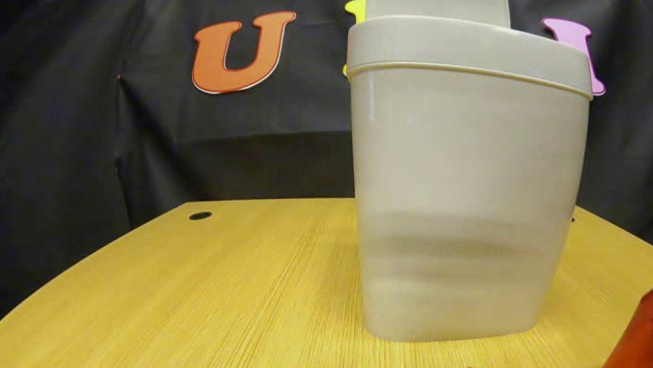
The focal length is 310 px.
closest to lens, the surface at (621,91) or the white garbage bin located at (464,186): The white garbage bin located at (464,186).
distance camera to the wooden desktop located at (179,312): 11.0 inches.
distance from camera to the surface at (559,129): 6.6 inches.
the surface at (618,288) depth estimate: 9.2 inches.
